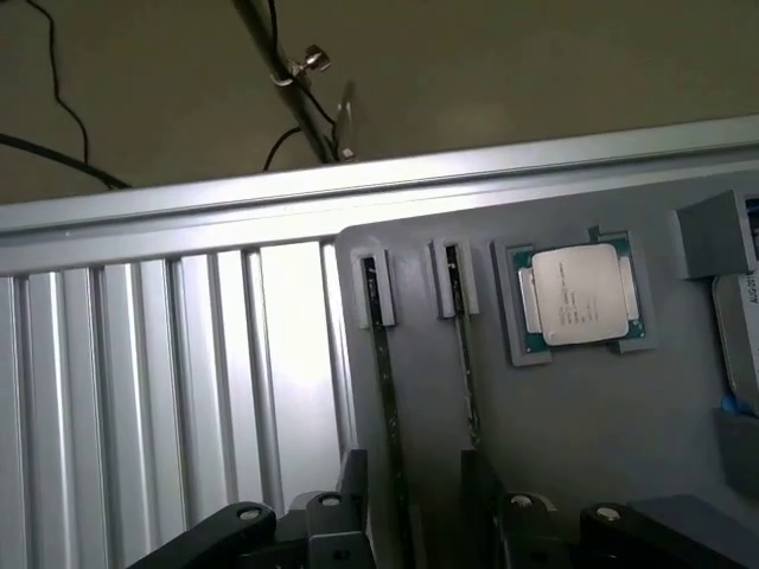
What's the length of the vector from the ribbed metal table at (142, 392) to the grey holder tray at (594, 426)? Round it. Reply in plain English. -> Around 0.22 m.
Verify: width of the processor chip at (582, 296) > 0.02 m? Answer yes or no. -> yes
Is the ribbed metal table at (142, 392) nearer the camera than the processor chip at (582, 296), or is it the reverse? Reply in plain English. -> The processor chip is in front.
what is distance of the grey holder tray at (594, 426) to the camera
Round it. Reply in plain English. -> Roughly 0.21 m.
